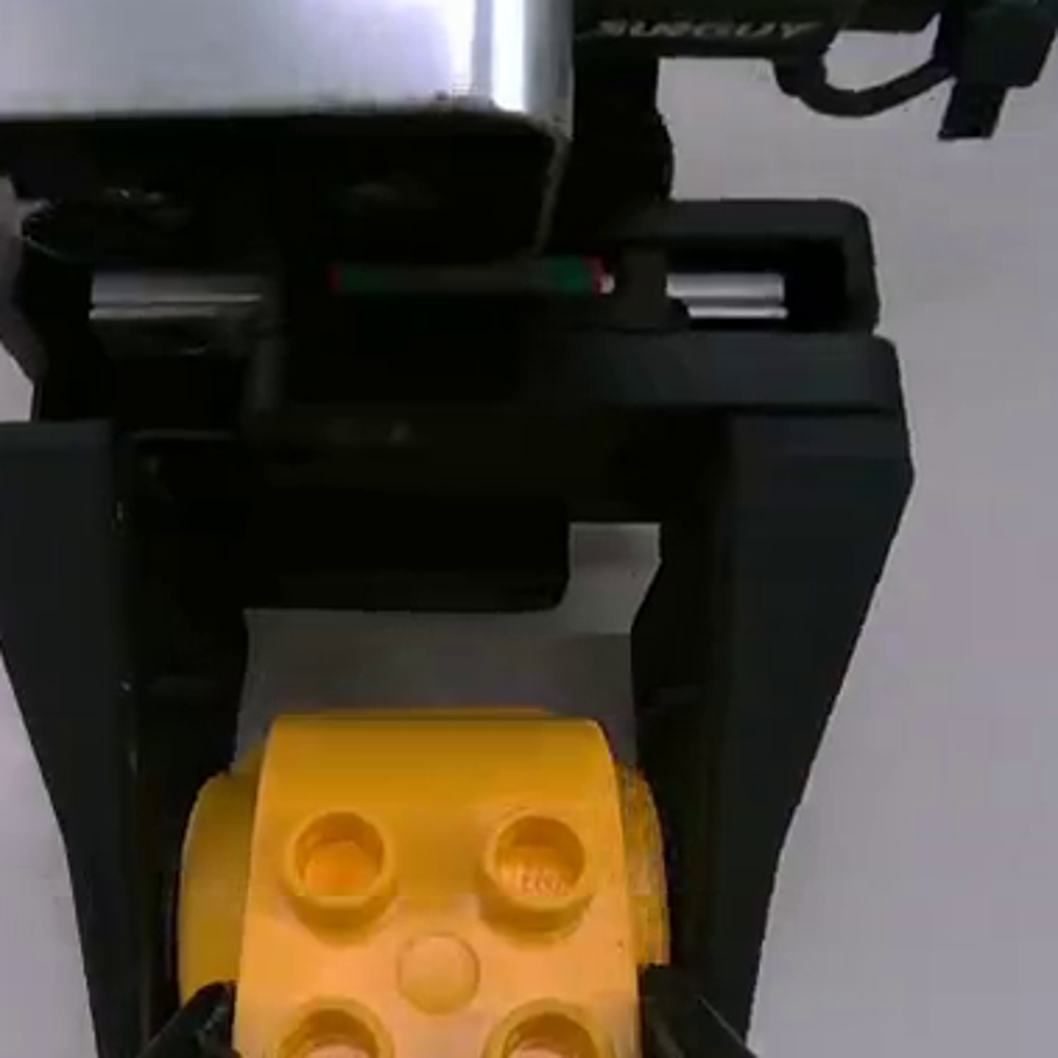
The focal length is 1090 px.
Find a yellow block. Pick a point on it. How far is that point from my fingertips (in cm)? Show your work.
Where the fingertips would meet: pixel (437, 1034), depth ≈ 9.5 cm
Yellow block: pixel (428, 914), depth ≈ 9.0 cm
Ahead = object depth - fingertip depth = 9.0 - 9.5 = -0.5 cm
Right of the fingertips ≈ -0.1 cm
Down from the fingertips ≈ -1.2 cm
Straight-line distance = √(ahead² + right² + down²) = √((-0.5)² + (-0.1)² + (-1.2)²) = 1.3 cm
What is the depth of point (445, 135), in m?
0.068
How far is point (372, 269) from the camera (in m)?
0.105
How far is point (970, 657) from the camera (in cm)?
17.6
